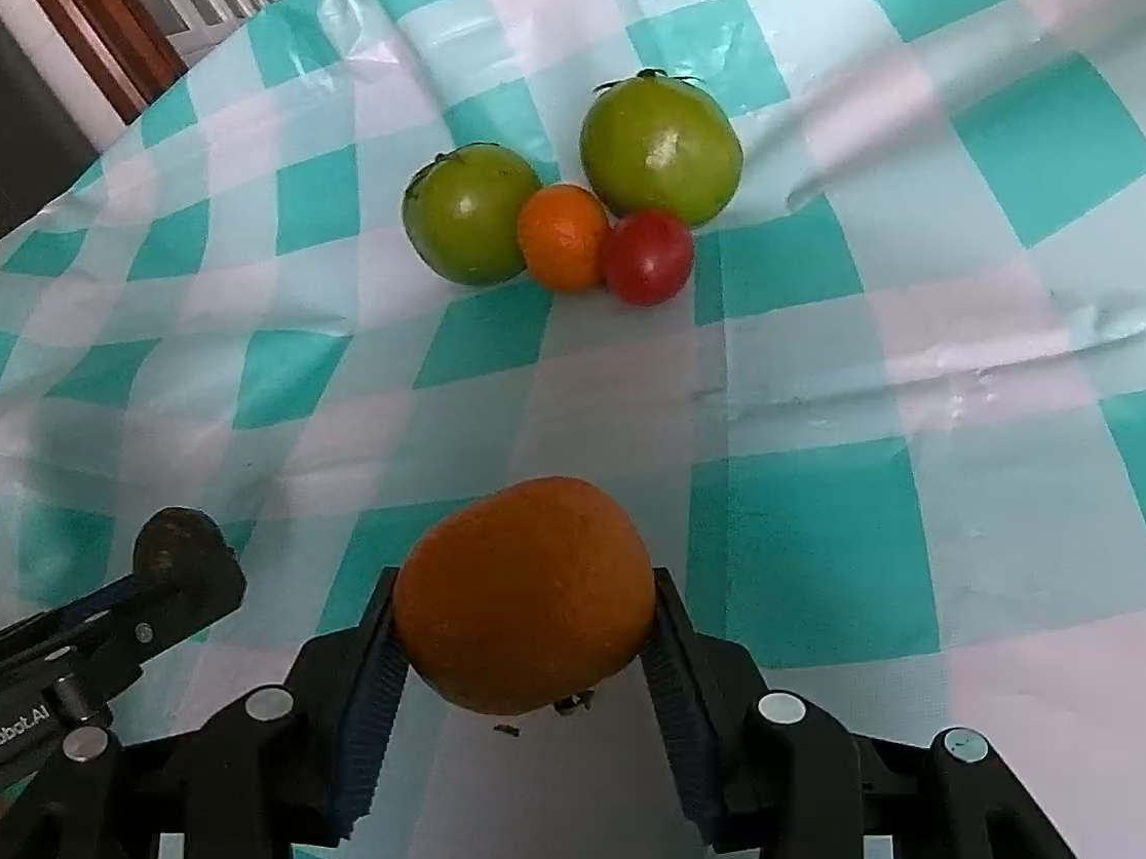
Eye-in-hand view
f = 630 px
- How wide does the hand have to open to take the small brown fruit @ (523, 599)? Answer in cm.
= 4.3
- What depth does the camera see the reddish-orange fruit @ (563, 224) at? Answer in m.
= 0.216
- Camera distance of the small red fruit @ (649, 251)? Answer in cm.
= 19.8
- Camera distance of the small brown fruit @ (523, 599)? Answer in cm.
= 9.3
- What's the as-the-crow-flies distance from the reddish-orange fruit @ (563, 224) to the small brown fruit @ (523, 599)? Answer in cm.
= 15.8
